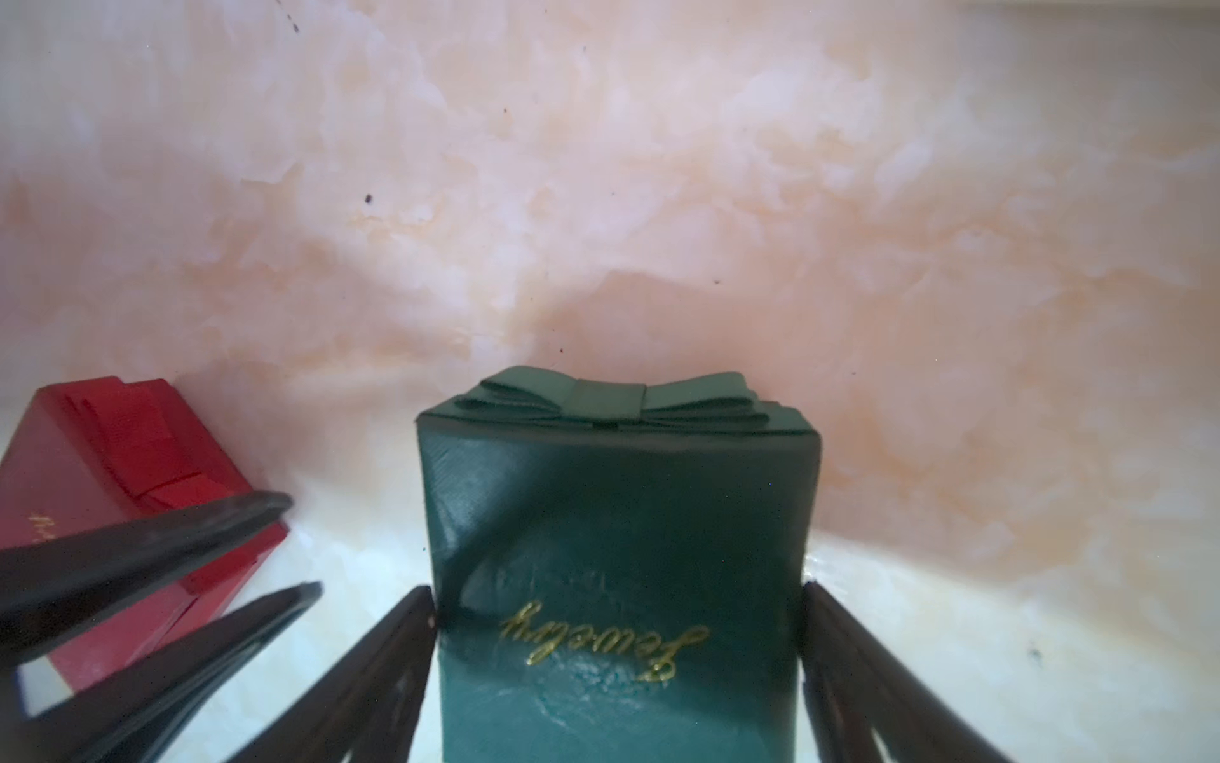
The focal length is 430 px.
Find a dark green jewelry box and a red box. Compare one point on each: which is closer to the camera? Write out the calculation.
Dark green jewelry box: pixel (613, 514), depth ≈ 8.1 cm
Red box: pixel (112, 462), depth ≈ 13.7 cm
Compare the depths: 8.1 < 13.7
Closer: dark green jewelry box
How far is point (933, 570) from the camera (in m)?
0.116
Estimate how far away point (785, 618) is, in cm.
8.1
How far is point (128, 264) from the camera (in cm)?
16.8
